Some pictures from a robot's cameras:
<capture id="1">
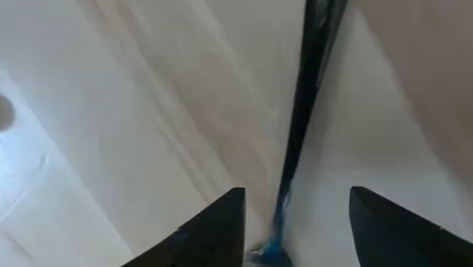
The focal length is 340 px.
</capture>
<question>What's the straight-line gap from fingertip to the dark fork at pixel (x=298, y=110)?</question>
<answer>0.037 m</answer>
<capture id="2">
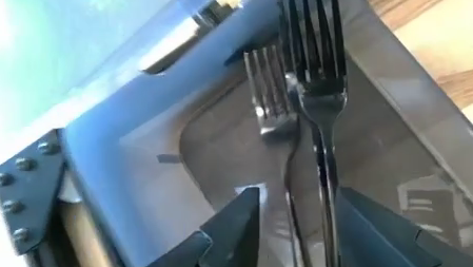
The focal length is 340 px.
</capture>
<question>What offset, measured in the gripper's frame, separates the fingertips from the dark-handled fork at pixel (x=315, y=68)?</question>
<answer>right by 0.012 m, up by 0.033 m and forward by 0.074 m</answer>
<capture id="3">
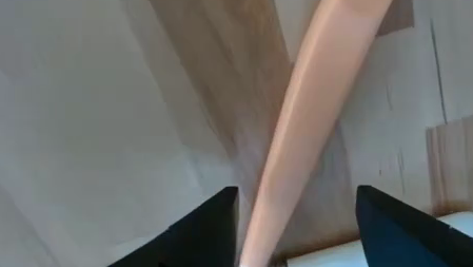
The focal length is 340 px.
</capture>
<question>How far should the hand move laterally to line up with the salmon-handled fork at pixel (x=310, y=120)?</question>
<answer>right by 0.003 m</answer>
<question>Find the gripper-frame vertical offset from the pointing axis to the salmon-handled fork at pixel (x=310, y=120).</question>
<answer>up by 0.023 m</answer>
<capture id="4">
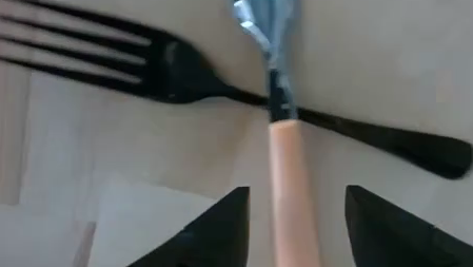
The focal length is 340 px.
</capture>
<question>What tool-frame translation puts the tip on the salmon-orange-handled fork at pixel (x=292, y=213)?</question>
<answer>left by 0.001 m, down by 0.016 m and forward by 0.019 m</answer>
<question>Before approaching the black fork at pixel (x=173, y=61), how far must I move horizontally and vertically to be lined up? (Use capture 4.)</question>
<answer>left by 0.043 m and up by 0.042 m</answer>
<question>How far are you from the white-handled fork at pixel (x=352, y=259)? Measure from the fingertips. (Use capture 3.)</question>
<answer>0.056 m</answer>
